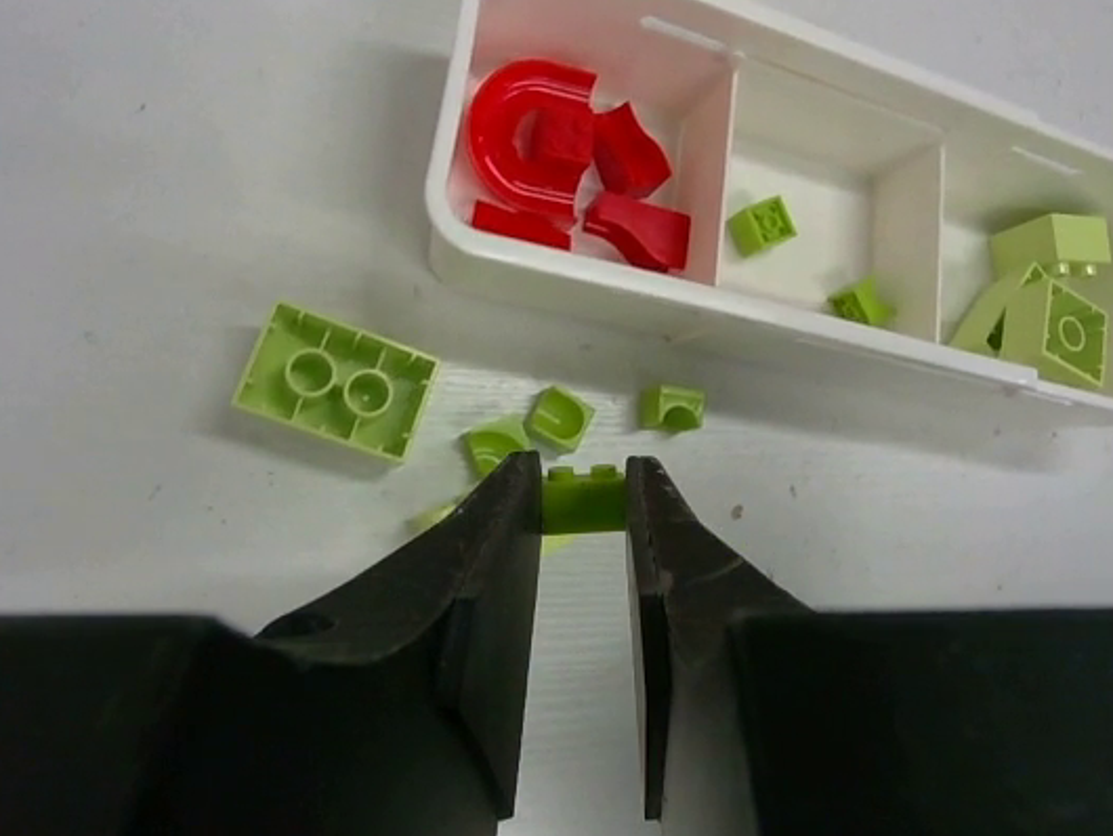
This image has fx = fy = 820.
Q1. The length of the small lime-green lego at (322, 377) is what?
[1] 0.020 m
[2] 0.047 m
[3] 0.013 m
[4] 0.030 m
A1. [2]

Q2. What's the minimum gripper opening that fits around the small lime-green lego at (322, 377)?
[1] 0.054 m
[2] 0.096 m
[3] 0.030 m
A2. [3]

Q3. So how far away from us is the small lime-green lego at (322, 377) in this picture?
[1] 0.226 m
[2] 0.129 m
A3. [1]

